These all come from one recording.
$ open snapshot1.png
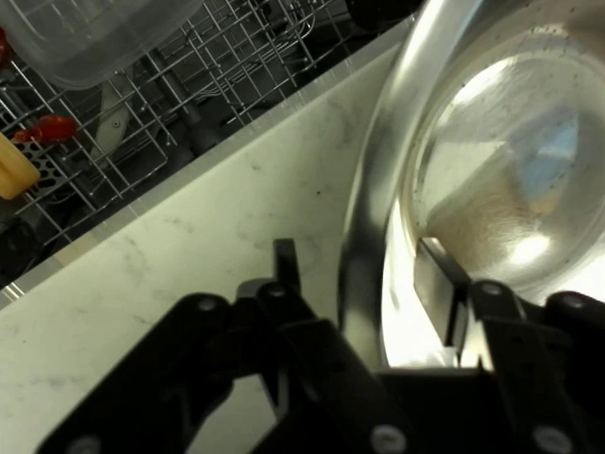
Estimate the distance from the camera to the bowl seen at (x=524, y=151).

Around 24.8 centimetres.

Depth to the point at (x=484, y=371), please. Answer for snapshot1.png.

I'd estimate 9.8 centimetres.

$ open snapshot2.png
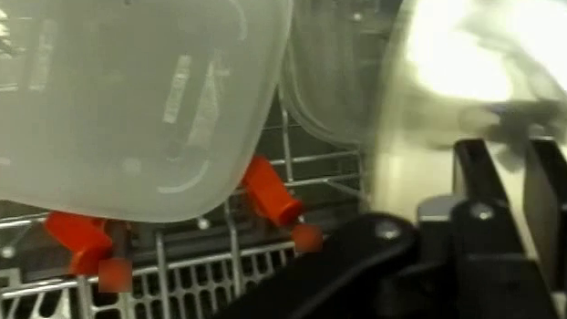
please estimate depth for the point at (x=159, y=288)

40.0 centimetres, roughly.

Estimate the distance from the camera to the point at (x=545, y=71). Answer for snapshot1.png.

It's 23.5 centimetres away.

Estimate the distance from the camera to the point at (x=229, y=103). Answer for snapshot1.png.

Approximately 55.4 centimetres.

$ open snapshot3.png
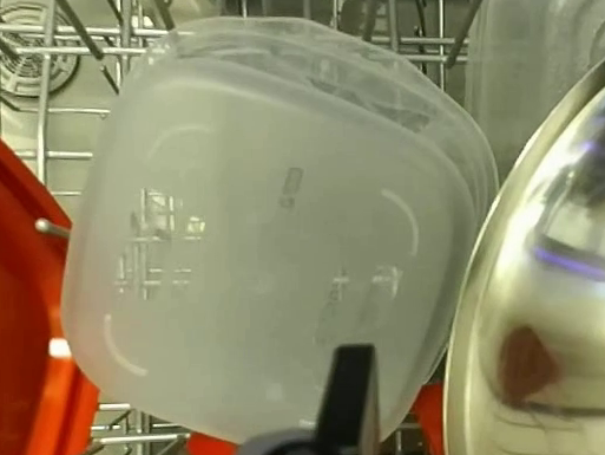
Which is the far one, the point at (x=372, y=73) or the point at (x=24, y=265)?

The point at (x=24, y=265) is farther.

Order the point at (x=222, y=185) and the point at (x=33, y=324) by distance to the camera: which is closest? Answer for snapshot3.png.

The point at (x=222, y=185), I think.

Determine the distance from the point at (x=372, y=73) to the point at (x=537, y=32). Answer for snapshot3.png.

approx 9.1 centimetres

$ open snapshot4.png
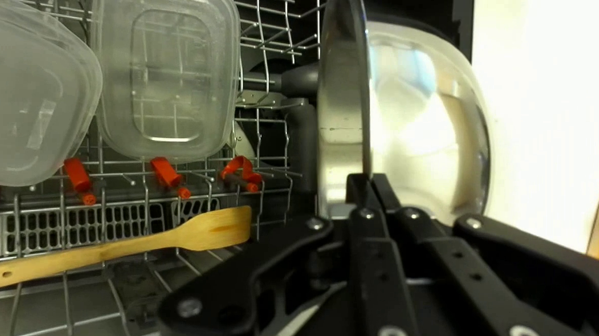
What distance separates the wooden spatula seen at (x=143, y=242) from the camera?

The camera is 47.0 centimetres from the wooden spatula seen at (x=143, y=242).

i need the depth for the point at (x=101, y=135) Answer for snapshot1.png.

It's 55.4 centimetres away.

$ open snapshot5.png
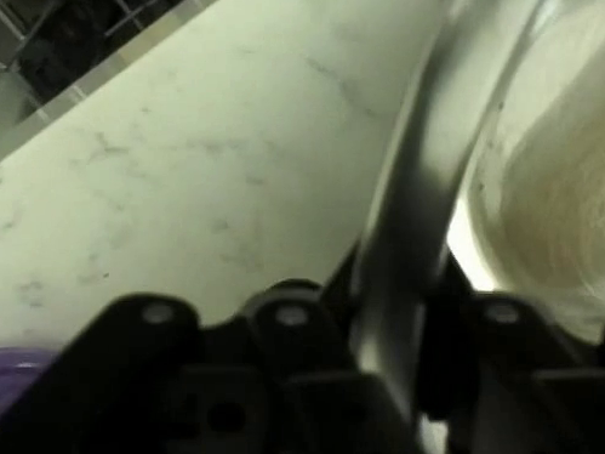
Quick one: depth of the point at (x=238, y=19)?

30.6 centimetres or so.

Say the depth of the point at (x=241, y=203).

Somewhere near 34.1 centimetres.

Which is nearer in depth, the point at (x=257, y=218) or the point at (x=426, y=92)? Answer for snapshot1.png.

The closer one is the point at (x=426, y=92).

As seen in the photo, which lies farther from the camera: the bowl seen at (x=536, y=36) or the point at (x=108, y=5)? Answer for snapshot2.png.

The point at (x=108, y=5) is the more distant one.

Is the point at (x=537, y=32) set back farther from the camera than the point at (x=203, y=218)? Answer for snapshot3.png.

Yes.

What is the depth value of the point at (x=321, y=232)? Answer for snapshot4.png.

It's 11.7 centimetres away.

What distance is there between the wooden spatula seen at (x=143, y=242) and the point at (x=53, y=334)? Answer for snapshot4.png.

Approximately 16.9 centimetres.

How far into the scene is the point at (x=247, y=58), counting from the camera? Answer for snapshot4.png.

Roughly 52.8 centimetres from the viewpoint.

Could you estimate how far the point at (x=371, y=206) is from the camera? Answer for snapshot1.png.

It's about 12.4 centimetres away.

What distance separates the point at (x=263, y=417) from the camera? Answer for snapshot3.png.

Somewhere near 33.8 centimetres.

